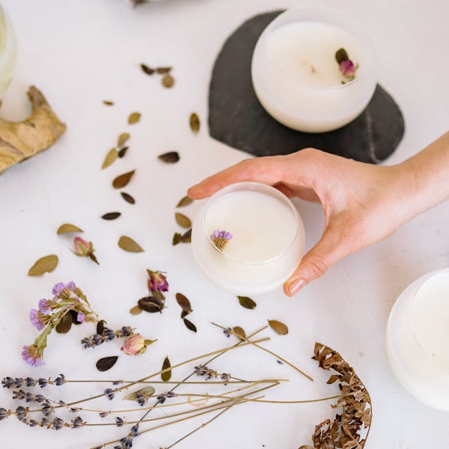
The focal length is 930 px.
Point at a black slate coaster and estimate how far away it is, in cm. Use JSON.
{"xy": [270, 133], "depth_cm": 74.5}
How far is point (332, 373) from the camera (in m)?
0.664
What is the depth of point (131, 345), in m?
0.650
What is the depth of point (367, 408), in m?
0.642
